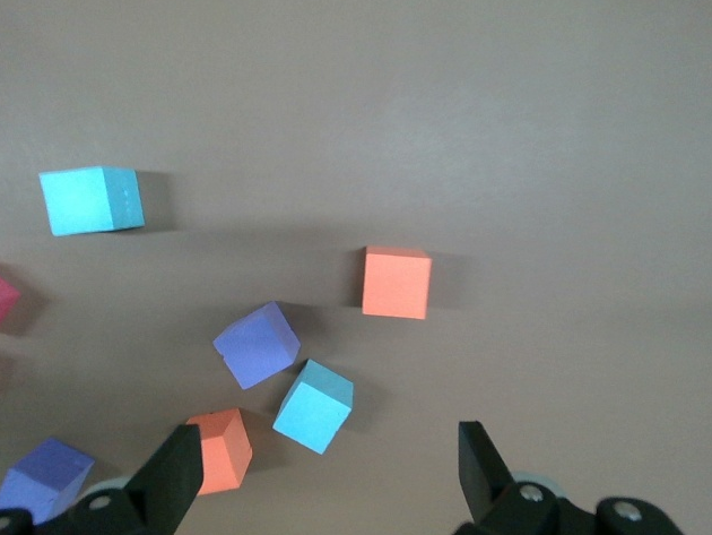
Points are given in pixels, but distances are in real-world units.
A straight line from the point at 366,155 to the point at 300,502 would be forty-one centimetres long.
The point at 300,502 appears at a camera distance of fifty-two centimetres.
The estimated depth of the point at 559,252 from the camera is forty-six centimetres.
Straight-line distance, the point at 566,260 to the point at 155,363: forty-seven centimetres.
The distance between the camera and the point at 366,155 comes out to forty-five centimetres.
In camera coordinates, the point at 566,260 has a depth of forty-six centimetres.
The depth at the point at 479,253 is forty-six centimetres.
